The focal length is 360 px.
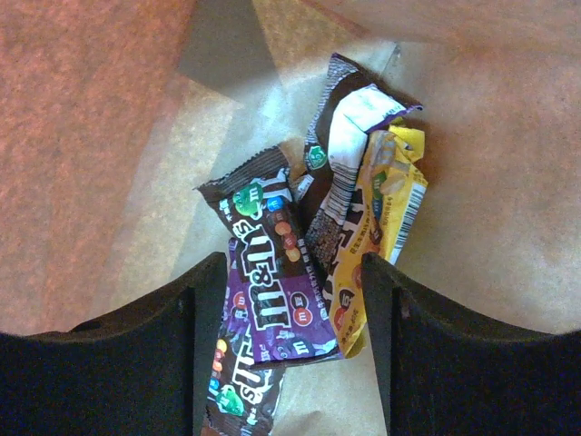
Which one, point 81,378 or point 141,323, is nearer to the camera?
point 81,378

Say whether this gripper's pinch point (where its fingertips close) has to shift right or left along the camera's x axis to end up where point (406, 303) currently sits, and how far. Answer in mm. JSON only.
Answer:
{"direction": "right", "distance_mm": 30}

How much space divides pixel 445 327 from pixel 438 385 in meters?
0.01

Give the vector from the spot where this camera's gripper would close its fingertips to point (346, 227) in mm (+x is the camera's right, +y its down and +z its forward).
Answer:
(25, -14, 24)

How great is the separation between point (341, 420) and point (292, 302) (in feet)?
0.25

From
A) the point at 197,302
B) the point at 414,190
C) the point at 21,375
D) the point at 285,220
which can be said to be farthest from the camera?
the point at 285,220

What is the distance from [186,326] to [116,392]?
0.115 feet

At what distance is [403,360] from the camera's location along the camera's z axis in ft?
0.30

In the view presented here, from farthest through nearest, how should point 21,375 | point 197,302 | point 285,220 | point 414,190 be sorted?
point 285,220, point 414,190, point 197,302, point 21,375

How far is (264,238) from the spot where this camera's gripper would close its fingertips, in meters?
0.05

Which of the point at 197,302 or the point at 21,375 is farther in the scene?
the point at 197,302

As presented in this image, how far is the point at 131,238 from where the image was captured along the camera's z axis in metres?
0.24

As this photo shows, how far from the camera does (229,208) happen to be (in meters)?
0.21

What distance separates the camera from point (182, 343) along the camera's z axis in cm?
9.2

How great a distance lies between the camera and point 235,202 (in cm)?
20.5

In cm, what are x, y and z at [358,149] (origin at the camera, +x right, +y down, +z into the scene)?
(2.9, -3.5, 17.0)

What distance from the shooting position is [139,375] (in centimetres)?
6.7

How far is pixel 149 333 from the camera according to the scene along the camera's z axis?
72 millimetres

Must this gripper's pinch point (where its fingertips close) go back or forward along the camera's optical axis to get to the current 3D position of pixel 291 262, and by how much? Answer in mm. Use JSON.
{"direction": "forward", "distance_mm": 44}

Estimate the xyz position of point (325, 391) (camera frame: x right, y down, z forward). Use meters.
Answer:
(0.017, 0.100, 0.212)

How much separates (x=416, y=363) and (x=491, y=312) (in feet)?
0.30

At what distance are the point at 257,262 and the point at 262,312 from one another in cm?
2.9

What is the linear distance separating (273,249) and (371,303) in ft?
0.26

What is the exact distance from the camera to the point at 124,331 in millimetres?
70

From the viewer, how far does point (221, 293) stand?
13.6 centimetres

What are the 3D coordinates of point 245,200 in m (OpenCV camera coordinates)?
(-0.029, -0.013, 0.203)
